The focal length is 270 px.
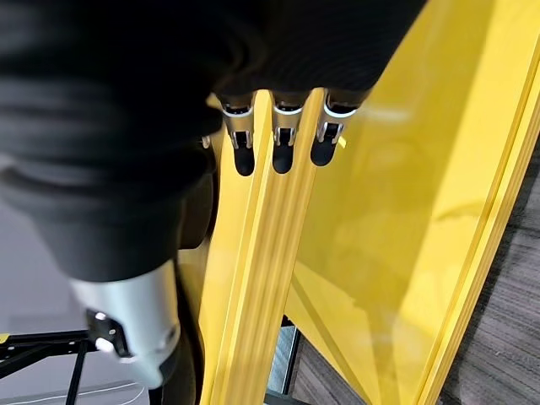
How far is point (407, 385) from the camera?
0.463 metres

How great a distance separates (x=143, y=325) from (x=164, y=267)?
0.021m

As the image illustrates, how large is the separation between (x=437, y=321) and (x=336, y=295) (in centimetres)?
22.4

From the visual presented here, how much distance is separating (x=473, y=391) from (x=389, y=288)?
0.866ft

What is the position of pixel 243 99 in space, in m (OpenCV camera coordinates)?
(-0.006, -0.048, 0.109)

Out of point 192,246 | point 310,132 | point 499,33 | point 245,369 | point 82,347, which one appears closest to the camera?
point 310,132

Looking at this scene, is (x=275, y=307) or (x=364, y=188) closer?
(x=275, y=307)

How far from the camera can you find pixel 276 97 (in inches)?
4.49

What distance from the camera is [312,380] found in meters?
0.870

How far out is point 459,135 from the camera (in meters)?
0.415

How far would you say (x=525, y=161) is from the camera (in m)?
0.361

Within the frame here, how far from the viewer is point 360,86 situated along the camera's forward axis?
0.267ft

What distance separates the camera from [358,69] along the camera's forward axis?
0.243 ft

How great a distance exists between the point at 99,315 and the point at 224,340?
0.569 ft

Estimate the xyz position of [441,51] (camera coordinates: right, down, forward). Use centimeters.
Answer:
(30.8, -27.3, 44.4)

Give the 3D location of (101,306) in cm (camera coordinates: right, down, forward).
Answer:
(-4.3, 2.5, 7.4)

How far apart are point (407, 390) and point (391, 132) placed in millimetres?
470

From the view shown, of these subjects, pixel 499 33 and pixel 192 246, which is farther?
pixel 499 33

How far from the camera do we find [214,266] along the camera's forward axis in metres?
0.284

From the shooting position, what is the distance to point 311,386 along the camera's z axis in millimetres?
873

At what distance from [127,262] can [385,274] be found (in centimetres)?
53.3

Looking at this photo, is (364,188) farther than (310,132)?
Yes

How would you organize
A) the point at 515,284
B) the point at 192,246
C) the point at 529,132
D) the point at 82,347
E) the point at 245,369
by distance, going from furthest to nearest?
1. the point at 82,347
2. the point at 515,284
3. the point at 529,132
4. the point at 192,246
5. the point at 245,369
